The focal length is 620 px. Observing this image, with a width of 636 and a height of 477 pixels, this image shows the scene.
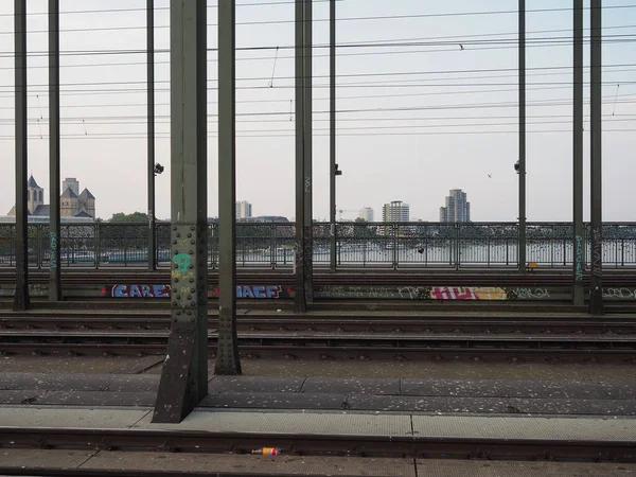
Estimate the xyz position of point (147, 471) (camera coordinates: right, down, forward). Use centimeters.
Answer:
(-166, 226, 608)

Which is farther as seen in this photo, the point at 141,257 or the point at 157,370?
the point at 141,257

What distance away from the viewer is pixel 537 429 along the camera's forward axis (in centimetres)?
702

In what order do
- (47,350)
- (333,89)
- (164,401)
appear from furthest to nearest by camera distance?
(333,89) > (47,350) > (164,401)

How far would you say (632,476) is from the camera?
19.7 ft

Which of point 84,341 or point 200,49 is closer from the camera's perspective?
point 200,49

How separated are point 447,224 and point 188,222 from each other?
18.6 meters

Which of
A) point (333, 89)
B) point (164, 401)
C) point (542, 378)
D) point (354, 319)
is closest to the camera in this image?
point (164, 401)

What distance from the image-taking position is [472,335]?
14.1 metres

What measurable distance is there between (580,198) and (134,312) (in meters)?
13.2

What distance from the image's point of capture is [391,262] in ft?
87.1

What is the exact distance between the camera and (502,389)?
9.08 meters

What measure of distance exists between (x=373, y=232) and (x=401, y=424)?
762 inches

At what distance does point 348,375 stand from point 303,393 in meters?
2.14

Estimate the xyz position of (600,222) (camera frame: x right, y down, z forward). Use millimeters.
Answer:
(7670, -446, 16969)

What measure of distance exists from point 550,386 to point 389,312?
9247 mm

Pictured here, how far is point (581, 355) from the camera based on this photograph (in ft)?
38.3

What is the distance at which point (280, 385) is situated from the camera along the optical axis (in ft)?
30.9

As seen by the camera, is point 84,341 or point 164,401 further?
point 84,341

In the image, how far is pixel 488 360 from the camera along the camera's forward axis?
11766 millimetres

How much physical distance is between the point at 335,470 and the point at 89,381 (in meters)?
5.11

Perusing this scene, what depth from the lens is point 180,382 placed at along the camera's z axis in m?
7.72

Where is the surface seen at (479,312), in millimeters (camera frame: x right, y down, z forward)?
(4789, 2183, 18516)
